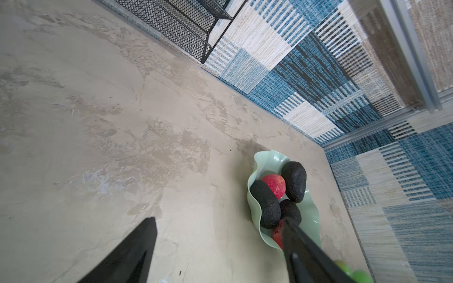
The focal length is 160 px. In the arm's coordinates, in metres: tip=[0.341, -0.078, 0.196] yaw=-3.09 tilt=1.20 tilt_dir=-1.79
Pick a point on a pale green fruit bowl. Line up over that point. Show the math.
Pale green fruit bowl: pixel (255, 176)
Spot straight below the gripper: (140, 249)
Offset right in the picture ≈ 0.181 m
Offset up in the picture ≈ 0.121 m
Picture right, in the arm's axes = (cos(yaw), sin(yaw)) = (cos(-3.09), sin(-3.09)) = (-0.999, -0.052)
Picture up, in the arm's axes = (-sin(yaw), cos(yaw)) = (0.052, -0.999)
Move = offset right × picture right + offset up × picture up = 0.181 × (-0.999, -0.052) + 0.121 × (0.052, -0.999) = (-0.175, -0.130) m
Goal = tip + move = (0.341, -0.078) + (-0.175, -0.130) = (0.166, -0.208) m
Length of the move = √((-0.175)² + (-0.130)²) = 0.218 m
Lined up already (within 0.02 m)? 0.218 ≥ 0.02, so no
